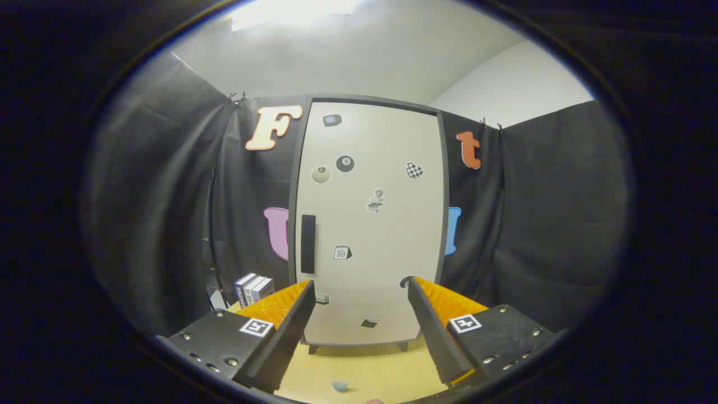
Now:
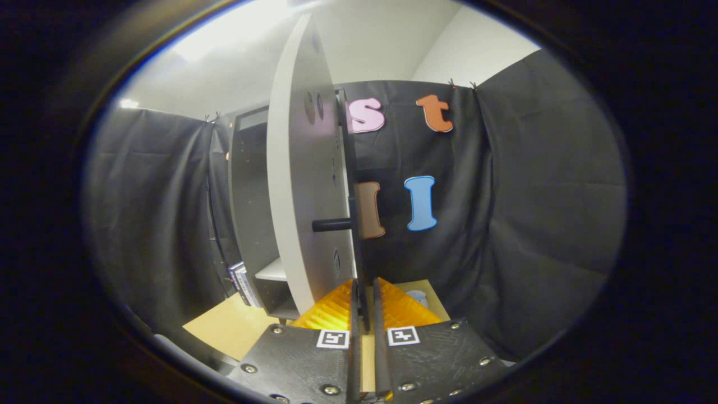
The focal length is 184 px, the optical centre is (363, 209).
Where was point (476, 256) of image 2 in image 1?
[479, 281]
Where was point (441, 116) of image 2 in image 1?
[473, 154]
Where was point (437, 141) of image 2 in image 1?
[468, 176]
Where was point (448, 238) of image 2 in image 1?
[463, 264]
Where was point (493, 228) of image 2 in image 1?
[497, 259]
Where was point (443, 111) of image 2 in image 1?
[475, 148]
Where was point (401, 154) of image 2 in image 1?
hidden
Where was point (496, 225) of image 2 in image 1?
[500, 256]
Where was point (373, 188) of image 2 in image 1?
hidden
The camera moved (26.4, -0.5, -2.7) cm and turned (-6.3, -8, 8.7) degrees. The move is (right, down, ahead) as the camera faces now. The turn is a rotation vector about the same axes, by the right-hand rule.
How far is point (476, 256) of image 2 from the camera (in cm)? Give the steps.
In image 1: (479, 281)
Lens distortion: too large to triangulate
Estimated depth ≈ 82.8 cm
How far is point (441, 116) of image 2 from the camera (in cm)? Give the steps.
In image 1: (473, 154)
Lens distortion: too large to triangulate
Estimated depth ≈ 71.8 cm
